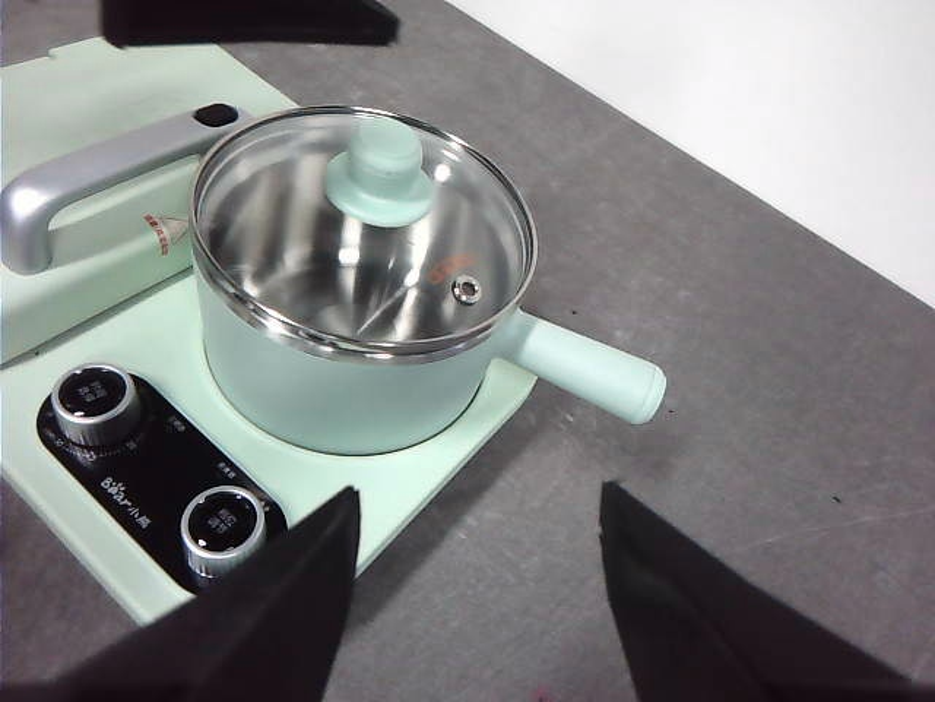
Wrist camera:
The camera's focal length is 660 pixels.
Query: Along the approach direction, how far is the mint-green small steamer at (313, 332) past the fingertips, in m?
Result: Roughly 0.137 m ahead of the tips.
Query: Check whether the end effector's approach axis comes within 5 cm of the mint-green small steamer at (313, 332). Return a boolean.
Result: False
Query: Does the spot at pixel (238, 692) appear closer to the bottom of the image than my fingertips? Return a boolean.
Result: True.
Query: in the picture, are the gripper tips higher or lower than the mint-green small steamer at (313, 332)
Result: In the picture, the gripper tips appear lower than the mint-green small steamer at (313, 332).
